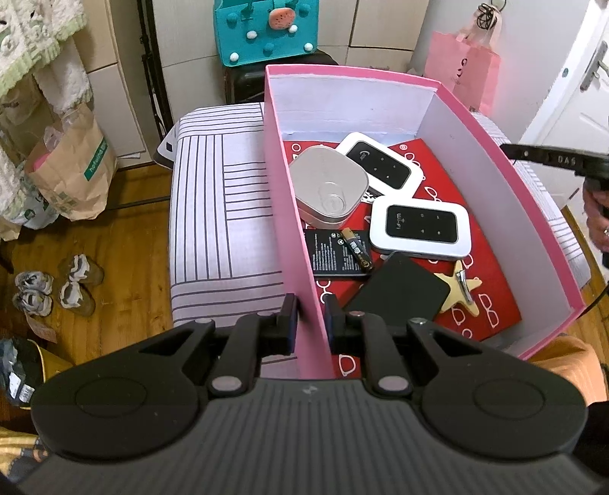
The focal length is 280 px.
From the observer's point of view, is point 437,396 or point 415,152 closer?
point 437,396

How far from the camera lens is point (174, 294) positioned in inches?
8.75

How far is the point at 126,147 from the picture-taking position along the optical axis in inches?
41.49

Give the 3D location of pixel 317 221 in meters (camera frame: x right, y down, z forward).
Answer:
(0.008, -0.013, 0.253)

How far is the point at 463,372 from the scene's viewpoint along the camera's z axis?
5.7cm

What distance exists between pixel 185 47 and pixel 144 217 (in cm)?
68.5

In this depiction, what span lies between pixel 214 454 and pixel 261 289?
19.7 centimetres

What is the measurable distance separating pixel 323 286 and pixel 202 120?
28.2cm

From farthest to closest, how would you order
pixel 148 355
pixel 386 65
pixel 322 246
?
pixel 386 65, pixel 322 246, pixel 148 355

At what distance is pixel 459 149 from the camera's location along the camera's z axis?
0.902ft

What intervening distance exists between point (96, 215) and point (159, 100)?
1.605 feet

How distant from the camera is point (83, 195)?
2.411 feet

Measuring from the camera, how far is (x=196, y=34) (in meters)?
0.700

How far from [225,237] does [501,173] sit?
0.271 m

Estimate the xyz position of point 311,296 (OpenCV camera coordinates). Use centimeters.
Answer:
(0.1, 2.8, 12.8)

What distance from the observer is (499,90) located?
72.0 centimetres

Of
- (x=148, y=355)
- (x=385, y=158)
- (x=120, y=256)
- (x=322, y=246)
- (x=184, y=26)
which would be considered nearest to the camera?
(x=148, y=355)

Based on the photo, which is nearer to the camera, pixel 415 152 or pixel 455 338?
pixel 455 338

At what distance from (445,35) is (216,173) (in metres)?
1.041

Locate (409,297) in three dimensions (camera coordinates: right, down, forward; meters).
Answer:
(0.079, 0.048, 0.207)

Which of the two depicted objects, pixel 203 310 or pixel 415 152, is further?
pixel 415 152

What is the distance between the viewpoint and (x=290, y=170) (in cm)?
25.7

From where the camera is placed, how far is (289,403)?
2.04 inches
